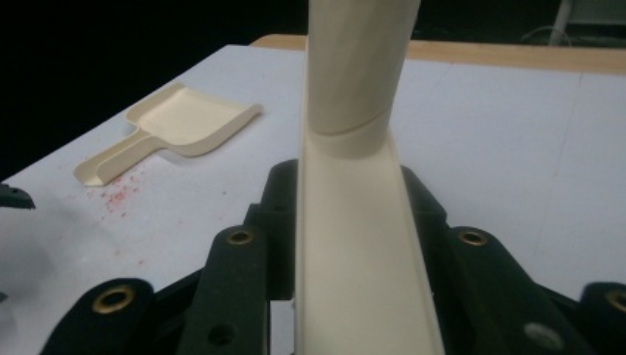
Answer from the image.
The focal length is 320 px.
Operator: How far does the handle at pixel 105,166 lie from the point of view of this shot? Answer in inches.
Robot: 12.8 inches or so.
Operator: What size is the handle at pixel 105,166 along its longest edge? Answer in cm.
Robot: 8.7 centimeters.
